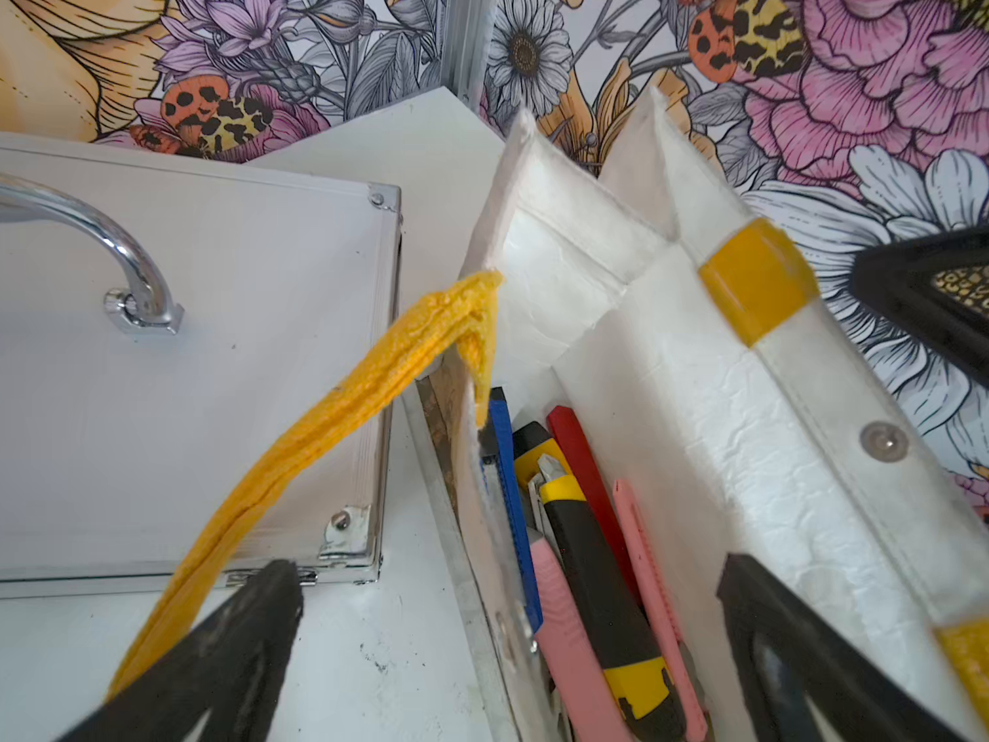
The hand-frame displacement from the fingertips to the yellow-and-black cutter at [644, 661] is 0.074 meters right, 0.182 meters down and 0.085 meters forward.
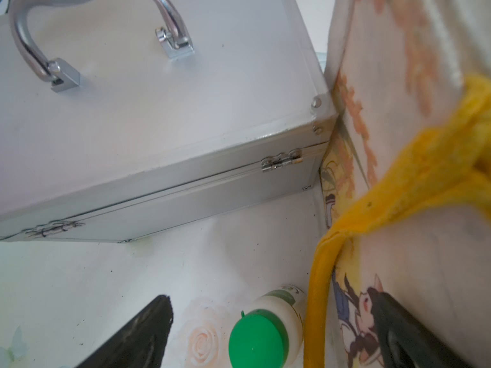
The hand-frame displacement from the fingertips to the green cap is 0.011 meters left, 0.072 meters down and 0.024 meters forward.
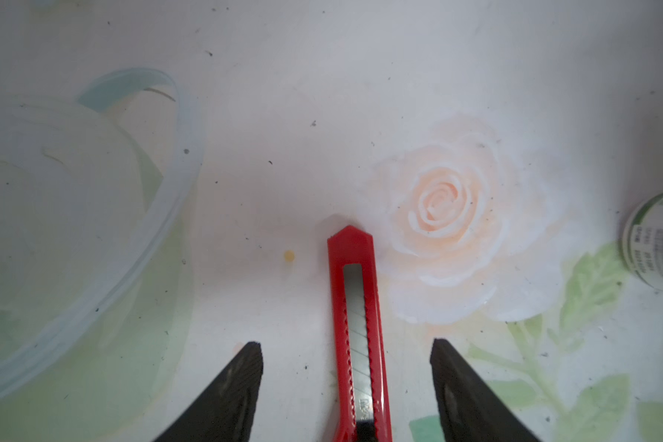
The hand-frame displacement from the fingertips to the red art knife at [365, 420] is 0.009 meters right, 0.066 meters down and 0.012 meters forward.
